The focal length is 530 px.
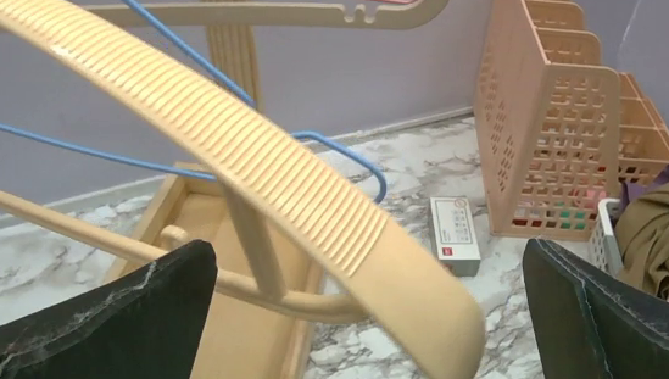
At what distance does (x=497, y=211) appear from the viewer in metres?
0.715

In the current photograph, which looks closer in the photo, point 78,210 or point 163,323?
point 163,323

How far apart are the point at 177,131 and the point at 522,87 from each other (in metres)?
0.577

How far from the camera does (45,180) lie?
77.1 centimetres

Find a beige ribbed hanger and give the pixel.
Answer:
(243, 148)

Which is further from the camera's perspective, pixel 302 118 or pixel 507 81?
pixel 302 118

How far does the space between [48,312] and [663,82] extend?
108.8 centimetres

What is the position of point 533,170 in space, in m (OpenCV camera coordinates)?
(0.250, -0.025, 0.639)

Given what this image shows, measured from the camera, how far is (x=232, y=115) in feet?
0.387

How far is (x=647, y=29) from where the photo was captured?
93.3cm

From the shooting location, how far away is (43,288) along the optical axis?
67.6 centimetres

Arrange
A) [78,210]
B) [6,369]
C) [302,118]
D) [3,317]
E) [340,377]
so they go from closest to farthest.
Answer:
1. [6,369]
2. [340,377]
3. [3,317]
4. [78,210]
5. [302,118]

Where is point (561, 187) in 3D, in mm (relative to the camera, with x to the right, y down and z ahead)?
(293, -3, 650)

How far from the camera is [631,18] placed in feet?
3.143

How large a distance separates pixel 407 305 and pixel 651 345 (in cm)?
5.2

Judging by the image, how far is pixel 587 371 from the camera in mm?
98

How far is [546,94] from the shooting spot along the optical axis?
0.557 metres

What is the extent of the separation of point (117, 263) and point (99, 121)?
205mm
